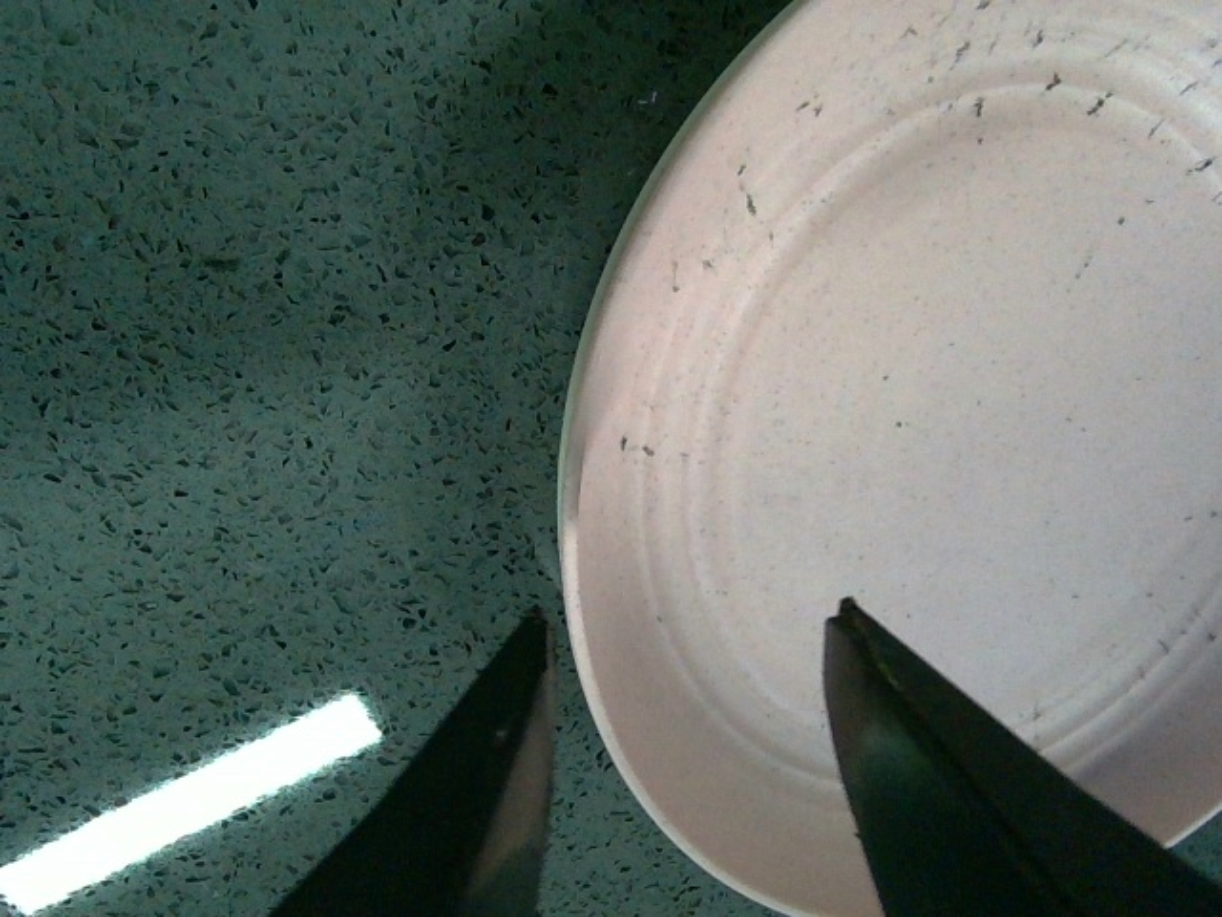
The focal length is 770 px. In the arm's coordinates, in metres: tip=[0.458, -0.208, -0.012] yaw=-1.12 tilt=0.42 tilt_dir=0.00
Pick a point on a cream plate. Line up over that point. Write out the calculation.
Cream plate: at (902, 358)
Going straight down, the gripper lands at: (606, 544)
Gap right in the image ≈ 0.067 m
Gap up in the image ≈ 0.038 m
Image right, in the arm's axes = (cos(yaw), sin(yaw)) = (cos(-1.12), sin(-1.12)) = (0.436, -0.900)
Image up, in the arm's axes = (-sin(yaw), cos(yaw)) = (0.900, 0.436)
Move = gap right · image right + gap up · image up = 0.067 · (0.436, -0.900) + 0.038 · (0.900, 0.436) = (0.063, -0.044) m
New position = tip + move = (0.458, -0.208) + (0.063, -0.044) = (0.521, -0.252) m
Distance to move = √(0.063² + (-0.044)²) = 0.077 m
Lined up already (within 0.02 m)? 0.077 ≥ 0.02, so no
